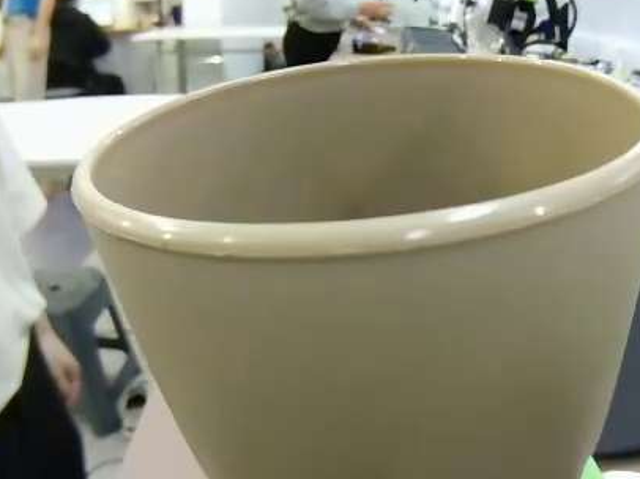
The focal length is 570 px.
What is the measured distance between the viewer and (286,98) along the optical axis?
11.8 centimetres

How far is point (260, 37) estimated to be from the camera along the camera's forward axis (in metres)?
3.32

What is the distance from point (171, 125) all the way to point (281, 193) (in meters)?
0.03

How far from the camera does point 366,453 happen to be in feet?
0.22

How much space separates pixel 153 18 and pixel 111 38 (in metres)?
0.41

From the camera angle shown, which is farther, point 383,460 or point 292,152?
point 292,152

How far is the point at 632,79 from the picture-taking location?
2157 millimetres

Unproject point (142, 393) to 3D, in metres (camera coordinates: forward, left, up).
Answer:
(1.657, 0.546, -0.465)

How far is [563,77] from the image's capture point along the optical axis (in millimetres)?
94

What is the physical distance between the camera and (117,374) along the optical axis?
5.529 ft

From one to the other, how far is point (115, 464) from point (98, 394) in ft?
0.66

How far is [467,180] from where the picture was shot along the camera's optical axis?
12.0 centimetres

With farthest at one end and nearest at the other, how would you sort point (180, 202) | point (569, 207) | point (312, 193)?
1. point (312, 193)
2. point (180, 202)
3. point (569, 207)

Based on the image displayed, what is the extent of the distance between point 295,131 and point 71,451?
731 millimetres

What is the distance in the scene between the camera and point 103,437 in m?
1.55

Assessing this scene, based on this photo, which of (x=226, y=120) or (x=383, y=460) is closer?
(x=383, y=460)

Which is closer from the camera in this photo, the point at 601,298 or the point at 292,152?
the point at 601,298

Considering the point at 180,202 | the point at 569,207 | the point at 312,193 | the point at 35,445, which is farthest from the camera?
the point at 35,445

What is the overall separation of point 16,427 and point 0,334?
111mm

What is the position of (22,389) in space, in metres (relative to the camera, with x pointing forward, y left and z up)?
(0.597, 0.351, -0.174)

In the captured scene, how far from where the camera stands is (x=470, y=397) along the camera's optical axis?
0.06 metres

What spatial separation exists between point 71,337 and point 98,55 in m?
2.76

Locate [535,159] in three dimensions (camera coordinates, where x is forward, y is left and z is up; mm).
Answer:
(105, -42, 16)
